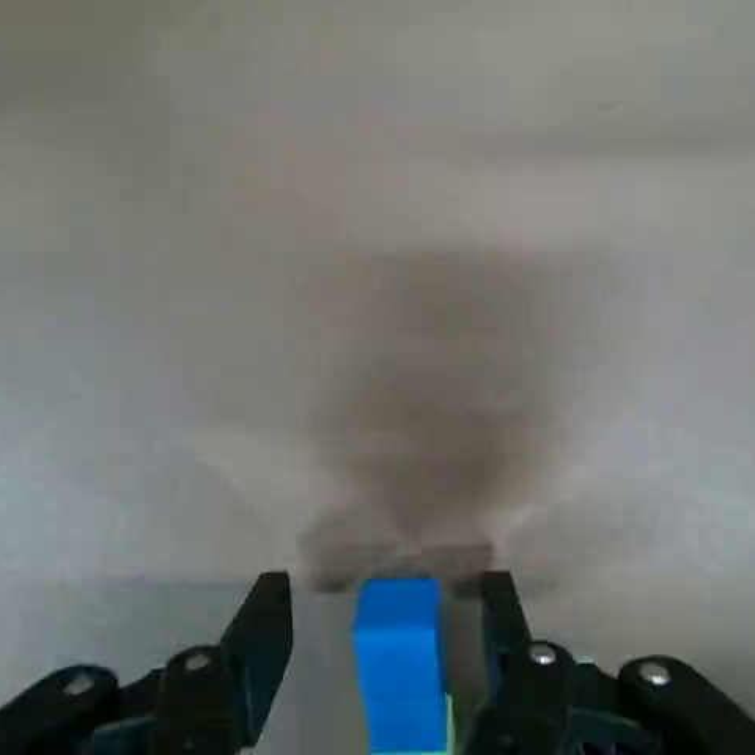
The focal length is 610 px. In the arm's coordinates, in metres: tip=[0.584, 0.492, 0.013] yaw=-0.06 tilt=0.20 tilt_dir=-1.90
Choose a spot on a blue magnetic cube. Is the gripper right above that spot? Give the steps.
Blue magnetic cube: pixel (398, 653)
Spot straight below the gripper: (390, 593)
Offset right in the image ≈ 0.005 m
Offset up in the image ≈ 0.002 m
Image right, in the arm's axes = (cos(yaw), sin(yaw)) = (cos(-0.06), sin(-0.06)) = (0.998, -0.060)
Image up, in the arm's axes = (-sin(yaw), cos(yaw)) = (0.060, 0.998)
Move = offset right × image right + offset up × image up = 0.005 × (0.998, -0.060) + 0.002 × (0.060, 0.998) = (0.005, 0.002) m
Target = tip + move = (0.584, 0.492) + (0.005, 0.002) = (0.589, 0.494) m
Distance to move = √(0.005² + 0.002²) = 0.005 m
Lined up (within 0.02 m)? 0.005 < 0.02, so yes
